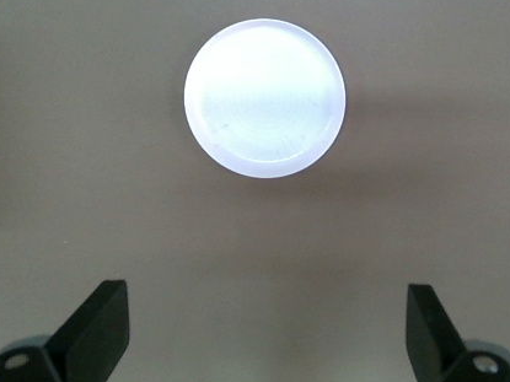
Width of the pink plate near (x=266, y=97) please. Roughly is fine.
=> Somewhere near 18 centimetres.
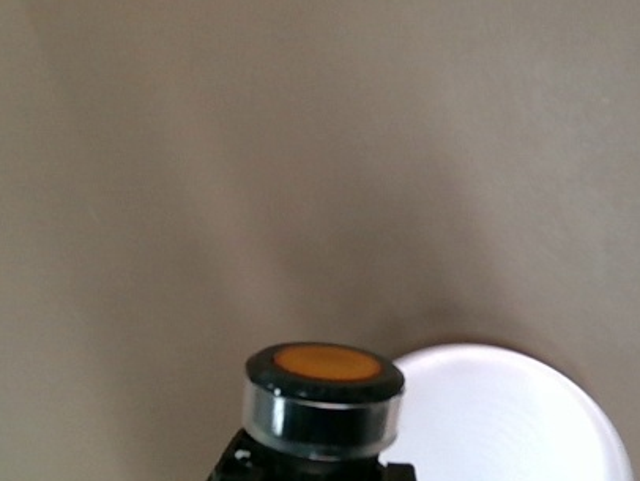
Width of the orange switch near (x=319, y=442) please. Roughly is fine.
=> Somewhere near 3 centimetres.
